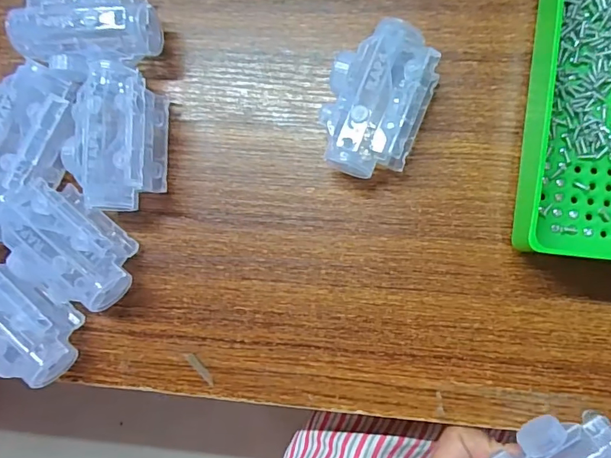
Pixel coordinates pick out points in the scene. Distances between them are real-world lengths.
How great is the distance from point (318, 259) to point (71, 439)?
1173 mm

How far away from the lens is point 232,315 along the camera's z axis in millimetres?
234

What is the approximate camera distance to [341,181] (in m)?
0.23

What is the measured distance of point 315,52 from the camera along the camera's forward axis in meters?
0.24

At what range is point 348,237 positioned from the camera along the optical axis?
0.23 metres

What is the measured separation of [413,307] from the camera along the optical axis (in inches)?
8.63

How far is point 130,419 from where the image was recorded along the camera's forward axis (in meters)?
1.18

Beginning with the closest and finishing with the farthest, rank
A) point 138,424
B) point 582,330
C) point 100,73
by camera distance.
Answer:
1. point 582,330
2. point 100,73
3. point 138,424

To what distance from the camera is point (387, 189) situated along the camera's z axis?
226mm

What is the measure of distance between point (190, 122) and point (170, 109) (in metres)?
0.01

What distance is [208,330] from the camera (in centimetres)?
23.5

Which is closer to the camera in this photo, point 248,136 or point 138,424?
point 248,136

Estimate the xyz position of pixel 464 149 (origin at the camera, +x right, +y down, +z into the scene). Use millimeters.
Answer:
(79, -39, 221)

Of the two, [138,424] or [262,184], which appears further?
[138,424]

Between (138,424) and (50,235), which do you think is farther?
(138,424)

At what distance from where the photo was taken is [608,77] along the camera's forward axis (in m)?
0.20

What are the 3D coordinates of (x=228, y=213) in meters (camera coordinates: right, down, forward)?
(-0.039, -0.008, 0.238)

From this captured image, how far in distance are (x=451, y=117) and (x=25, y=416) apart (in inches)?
45.36

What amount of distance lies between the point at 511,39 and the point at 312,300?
16.2 cm

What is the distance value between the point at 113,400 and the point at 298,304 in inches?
43.39

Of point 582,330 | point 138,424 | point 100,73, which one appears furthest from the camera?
point 138,424

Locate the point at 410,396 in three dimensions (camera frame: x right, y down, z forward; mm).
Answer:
(51, 82, 215)

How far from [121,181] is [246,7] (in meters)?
0.11
